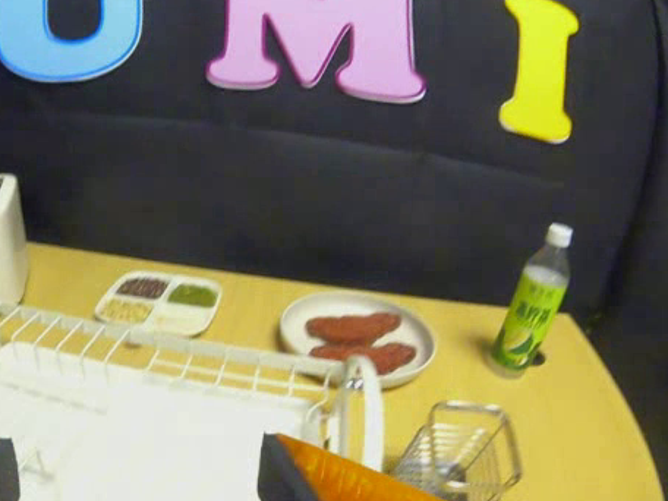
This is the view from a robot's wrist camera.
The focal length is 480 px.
**Let me know the depth of the divided dish @ (158, 301). (in m) No need to be exact. Just the number.**
0.60

**Could you estimate how far the point at (427, 284) is from the camera, in m? No need to be exact. Just the number.**
0.87

**Judge whether the green bottle @ (533, 302) lies more than 0.4 metres away from the camera.**
Yes

**From the camera's point of view, is the point at (473, 57) more than 0.4 metres away?**
Yes

**Need depth of the point at (249, 447) from the camera. (in m) No need to be exact. Just the number.**
0.38

**Estimate how far from the lens the point at (50, 60) is. (in m) No need to be exact. Just the number.**
0.62

**Farther one, the point at (239, 466) or the point at (41, 22)?**
point at (41, 22)

